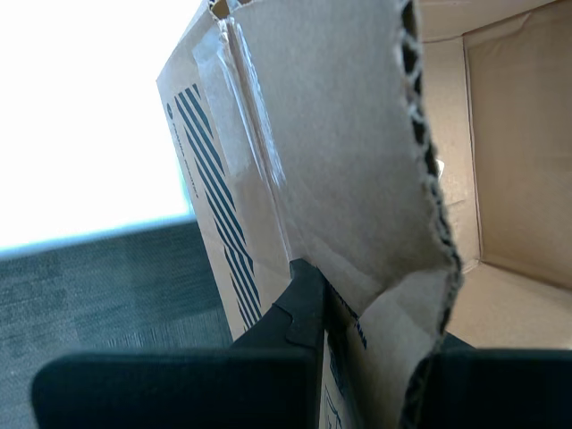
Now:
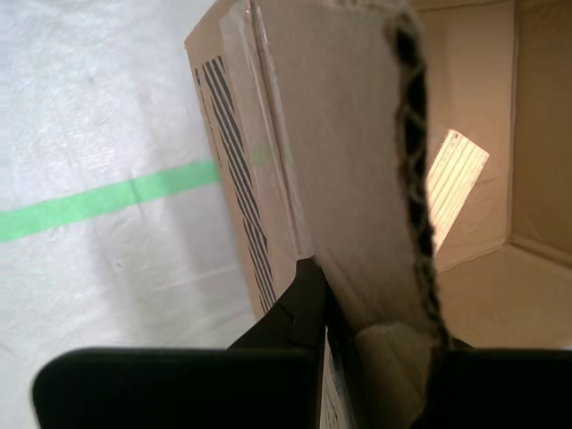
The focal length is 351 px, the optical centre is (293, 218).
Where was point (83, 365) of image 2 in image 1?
on the gripper
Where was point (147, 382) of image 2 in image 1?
on the gripper
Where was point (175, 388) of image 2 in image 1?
on the gripper
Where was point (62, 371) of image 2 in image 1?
on the gripper
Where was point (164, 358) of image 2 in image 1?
on the gripper
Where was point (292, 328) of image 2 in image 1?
on the gripper
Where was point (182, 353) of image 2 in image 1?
on the gripper
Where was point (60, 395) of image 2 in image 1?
on the gripper
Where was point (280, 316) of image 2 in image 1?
on the gripper
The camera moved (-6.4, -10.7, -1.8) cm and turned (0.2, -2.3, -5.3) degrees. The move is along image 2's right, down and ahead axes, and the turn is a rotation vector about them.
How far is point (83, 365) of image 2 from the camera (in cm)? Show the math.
In image 1: it moves with the camera, so can't triangulate
Depth ≈ 3.3 cm
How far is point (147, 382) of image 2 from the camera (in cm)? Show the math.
In image 1: it moves with the camera, so can't triangulate
Depth ≈ 3.4 cm
